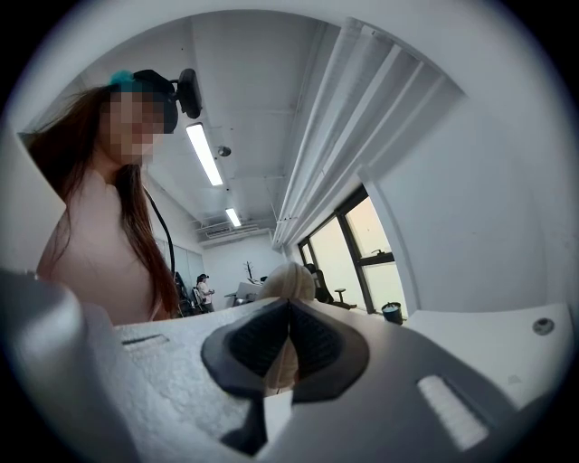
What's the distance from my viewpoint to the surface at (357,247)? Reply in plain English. It's 2.02 m away.
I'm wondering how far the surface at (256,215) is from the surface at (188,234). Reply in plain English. The distance is about 2.56 m.
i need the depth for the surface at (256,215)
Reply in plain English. About 5.24 m.
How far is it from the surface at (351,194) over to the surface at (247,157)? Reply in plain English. roughly 2.19 m
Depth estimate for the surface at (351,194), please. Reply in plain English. Close to 1.80 m.
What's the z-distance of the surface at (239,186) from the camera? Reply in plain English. The depth is 3.38 m.
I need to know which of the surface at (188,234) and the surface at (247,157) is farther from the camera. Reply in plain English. The surface at (188,234) is the more distant one.
